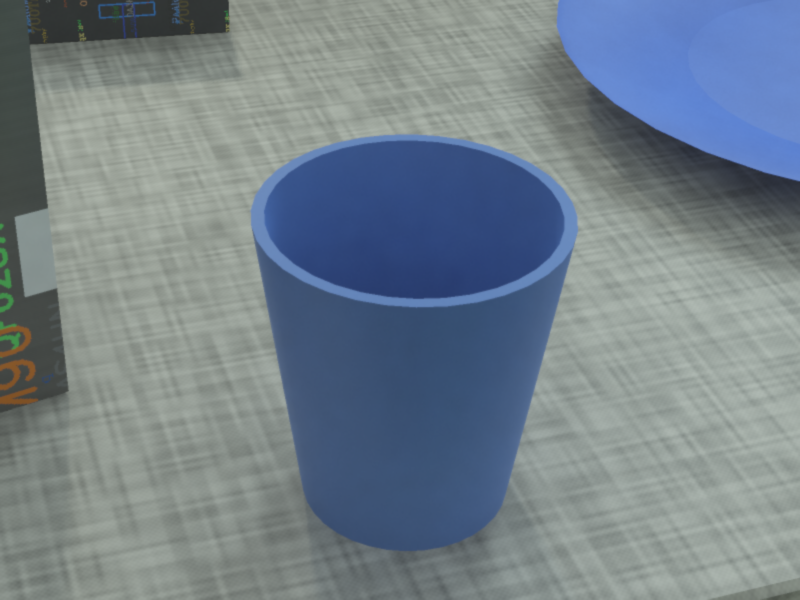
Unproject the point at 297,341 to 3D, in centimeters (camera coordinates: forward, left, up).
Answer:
(35.5, 2.2, -0.9)

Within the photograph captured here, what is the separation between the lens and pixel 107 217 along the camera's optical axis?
19.94 inches

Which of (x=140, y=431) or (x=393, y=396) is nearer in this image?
(x=393, y=396)

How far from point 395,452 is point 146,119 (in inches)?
9.26

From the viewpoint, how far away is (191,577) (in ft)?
1.239

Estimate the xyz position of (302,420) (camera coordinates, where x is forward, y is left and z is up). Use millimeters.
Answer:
(375, 23, -28)

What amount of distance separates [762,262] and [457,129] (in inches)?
4.77

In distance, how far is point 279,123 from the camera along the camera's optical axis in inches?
22.04

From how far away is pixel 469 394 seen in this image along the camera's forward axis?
354mm

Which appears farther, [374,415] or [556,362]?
[556,362]

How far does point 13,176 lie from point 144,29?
9.08 inches

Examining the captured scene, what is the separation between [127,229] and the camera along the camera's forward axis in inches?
19.73

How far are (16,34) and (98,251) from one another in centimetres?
12.7

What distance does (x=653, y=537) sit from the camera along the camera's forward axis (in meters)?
0.393

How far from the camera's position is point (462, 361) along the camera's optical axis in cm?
34.6

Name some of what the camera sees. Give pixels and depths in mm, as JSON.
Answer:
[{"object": "cup", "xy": [407, 369], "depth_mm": 345}]

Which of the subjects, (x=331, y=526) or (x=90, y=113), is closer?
(x=331, y=526)

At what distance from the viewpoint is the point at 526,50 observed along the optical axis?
0.612 meters
